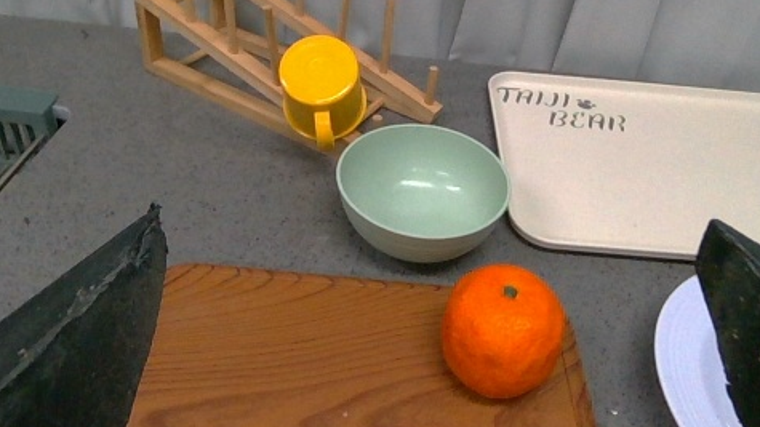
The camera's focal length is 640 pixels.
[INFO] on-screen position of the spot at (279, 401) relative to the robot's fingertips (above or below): below
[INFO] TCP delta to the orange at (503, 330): 7 cm to the right, then 22 cm down, then 17 cm forward
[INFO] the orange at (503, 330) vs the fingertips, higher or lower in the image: lower
